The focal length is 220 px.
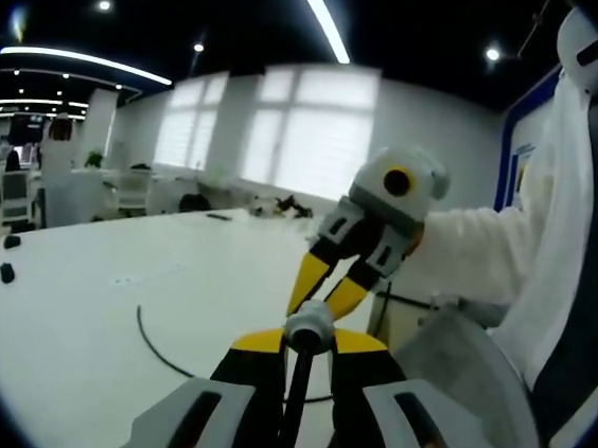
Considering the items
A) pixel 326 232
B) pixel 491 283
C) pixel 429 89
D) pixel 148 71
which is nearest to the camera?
pixel 326 232

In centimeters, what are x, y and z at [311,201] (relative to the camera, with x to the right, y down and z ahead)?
(14.2, -26.1, 261.8)

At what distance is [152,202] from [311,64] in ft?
9.18

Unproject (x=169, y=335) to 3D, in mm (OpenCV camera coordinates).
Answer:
(-265, 223, 358)

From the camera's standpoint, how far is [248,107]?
2782 millimetres

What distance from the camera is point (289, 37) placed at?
216.5 centimetres

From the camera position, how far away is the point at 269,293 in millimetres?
640

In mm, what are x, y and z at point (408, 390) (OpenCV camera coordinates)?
(34, 52, 49)

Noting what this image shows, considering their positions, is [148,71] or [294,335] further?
[148,71]

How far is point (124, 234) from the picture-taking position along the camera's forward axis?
29.11 inches

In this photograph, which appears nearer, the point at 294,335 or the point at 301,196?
the point at 294,335

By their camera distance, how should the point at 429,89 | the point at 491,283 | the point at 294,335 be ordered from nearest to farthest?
the point at 294,335
the point at 491,283
the point at 429,89

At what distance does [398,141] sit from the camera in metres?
2.18

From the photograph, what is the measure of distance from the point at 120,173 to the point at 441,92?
4225 mm

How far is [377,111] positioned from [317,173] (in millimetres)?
1027

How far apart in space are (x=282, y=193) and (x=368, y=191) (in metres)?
2.57

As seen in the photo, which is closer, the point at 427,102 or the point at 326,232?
the point at 326,232

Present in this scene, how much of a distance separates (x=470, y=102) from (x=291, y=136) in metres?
2.29

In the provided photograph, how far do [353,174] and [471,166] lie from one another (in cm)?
139.8

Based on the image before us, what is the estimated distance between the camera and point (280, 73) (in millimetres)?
2565

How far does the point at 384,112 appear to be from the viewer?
2.19 metres

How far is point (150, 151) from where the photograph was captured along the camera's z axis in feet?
11.92

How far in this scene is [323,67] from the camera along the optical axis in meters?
2.35
